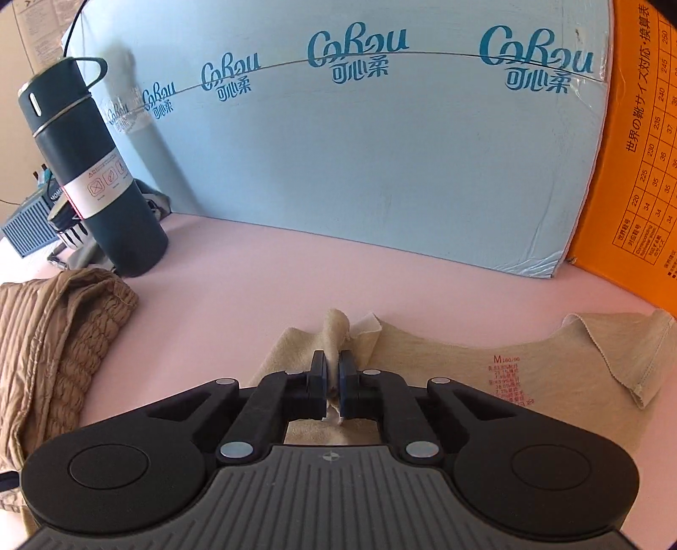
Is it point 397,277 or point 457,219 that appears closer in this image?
point 457,219

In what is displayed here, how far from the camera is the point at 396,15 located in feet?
0.34

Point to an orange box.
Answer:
(643, 178)

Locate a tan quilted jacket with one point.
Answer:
[55,339]

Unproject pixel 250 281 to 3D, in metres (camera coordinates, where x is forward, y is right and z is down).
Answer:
(0.234, -0.060, -0.001)

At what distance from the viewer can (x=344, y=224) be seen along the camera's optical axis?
0.750 ft

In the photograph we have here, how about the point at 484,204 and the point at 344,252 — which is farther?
the point at 344,252

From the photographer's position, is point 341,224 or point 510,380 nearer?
point 510,380

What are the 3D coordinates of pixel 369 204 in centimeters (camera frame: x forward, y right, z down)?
(20.3, 2.6, -5.2)

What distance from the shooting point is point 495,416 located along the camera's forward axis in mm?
67

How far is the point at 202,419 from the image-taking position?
0.208 ft

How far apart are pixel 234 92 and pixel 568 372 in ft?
0.86

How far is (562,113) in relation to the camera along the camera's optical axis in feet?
0.33

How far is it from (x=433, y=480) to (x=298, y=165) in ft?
0.65

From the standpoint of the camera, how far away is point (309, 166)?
0.20 metres

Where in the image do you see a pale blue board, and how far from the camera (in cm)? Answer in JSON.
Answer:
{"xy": [381, 161], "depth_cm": 17.3}

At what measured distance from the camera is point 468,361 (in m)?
0.15

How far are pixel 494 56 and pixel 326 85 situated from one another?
9.0 centimetres

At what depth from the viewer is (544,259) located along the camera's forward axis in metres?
0.17

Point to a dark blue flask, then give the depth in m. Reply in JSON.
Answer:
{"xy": [89, 169], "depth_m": 0.197}

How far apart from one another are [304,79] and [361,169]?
0.212 feet
